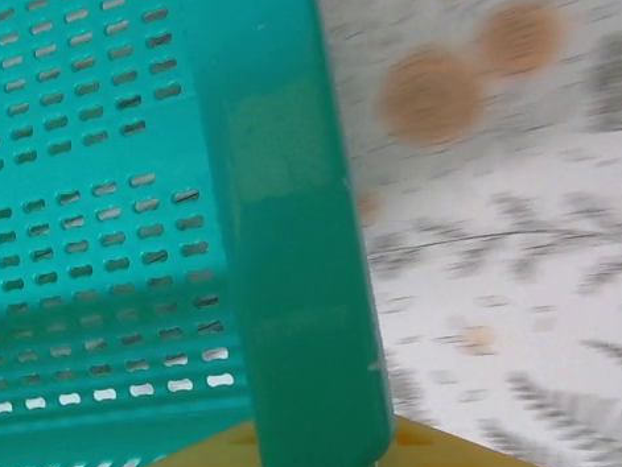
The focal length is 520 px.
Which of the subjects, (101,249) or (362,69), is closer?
(101,249)

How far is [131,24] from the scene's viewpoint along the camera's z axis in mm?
169

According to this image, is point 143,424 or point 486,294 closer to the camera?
point 143,424

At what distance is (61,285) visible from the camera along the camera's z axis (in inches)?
6.83

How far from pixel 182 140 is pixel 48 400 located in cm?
9.8

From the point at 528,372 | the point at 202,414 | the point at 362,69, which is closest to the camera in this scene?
the point at 202,414

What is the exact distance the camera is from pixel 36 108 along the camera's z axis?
0.578ft

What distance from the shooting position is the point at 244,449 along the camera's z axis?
7.6 centimetres

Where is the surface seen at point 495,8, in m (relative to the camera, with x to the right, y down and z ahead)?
(0.073, -0.088, 0.200)

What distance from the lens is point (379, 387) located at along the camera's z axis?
5.8 cm

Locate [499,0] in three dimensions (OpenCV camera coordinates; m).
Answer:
(0.074, -0.092, 0.200)

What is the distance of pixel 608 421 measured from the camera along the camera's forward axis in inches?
6.96

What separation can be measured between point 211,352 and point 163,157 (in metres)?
0.063

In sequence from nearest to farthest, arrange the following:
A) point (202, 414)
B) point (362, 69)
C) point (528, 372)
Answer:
point (202, 414) → point (528, 372) → point (362, 69)

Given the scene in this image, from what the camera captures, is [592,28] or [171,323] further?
[592,28]

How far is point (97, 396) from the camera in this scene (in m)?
0.169

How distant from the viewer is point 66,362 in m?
0.172

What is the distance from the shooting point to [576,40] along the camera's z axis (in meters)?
0.193

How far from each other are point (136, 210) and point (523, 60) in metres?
0.153

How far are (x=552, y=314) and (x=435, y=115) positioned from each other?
87mm

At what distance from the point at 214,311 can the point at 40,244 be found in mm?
67

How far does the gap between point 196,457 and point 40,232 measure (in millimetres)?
131

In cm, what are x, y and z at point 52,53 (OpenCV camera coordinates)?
(-8.6, -6.0, 17.4)
